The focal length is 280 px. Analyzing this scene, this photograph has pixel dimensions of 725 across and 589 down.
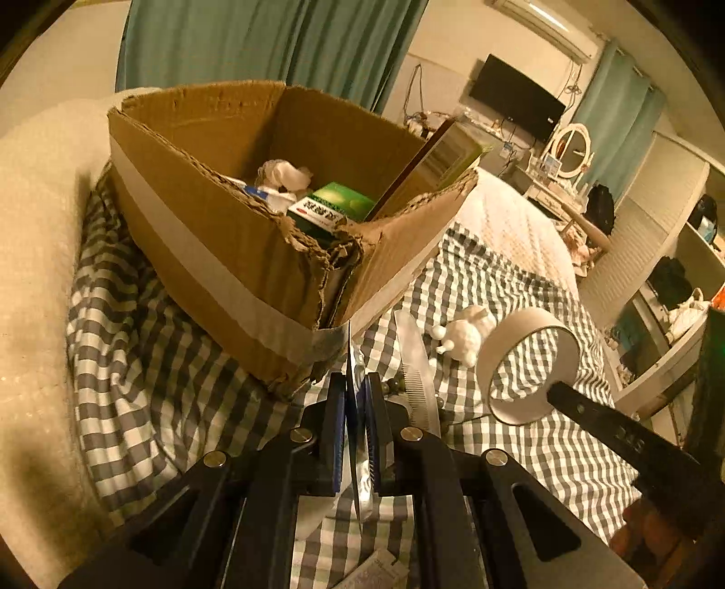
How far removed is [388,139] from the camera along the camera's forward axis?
0.243 meters

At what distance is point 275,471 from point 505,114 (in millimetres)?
2391

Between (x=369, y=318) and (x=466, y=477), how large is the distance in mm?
117

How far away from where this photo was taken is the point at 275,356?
0.431 ft

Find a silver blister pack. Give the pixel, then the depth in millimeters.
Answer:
(357, 453), 102 millimeters

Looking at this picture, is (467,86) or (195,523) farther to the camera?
(467,86)

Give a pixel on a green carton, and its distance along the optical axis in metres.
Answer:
(335,206), 0.209 metres

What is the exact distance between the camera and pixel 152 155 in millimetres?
102

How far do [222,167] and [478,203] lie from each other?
0.430 m

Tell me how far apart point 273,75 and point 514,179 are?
201.6cm

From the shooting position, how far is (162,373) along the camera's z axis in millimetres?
160

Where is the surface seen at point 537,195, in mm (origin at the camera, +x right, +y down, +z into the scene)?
(1288, -792, 1501)

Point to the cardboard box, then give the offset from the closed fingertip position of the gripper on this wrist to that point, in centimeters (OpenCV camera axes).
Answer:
[217,253], offset (-5.6, -5.8, -2.5)

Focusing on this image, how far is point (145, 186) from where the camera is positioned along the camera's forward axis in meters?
0.120

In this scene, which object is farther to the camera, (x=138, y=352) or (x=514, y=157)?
(x=514, y=157)

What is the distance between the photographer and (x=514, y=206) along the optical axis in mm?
474

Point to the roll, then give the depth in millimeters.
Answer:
(528, 362), 291 millimeters

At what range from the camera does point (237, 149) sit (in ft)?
0.938

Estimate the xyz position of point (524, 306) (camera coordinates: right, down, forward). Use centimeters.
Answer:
(26.2, -0.4, 36.5)

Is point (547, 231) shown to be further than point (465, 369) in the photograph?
Yes

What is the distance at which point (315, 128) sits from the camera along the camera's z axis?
275 millimetres

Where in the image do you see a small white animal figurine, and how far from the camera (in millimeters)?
(466, 335), 243 millimeters

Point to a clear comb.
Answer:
[417, 362]
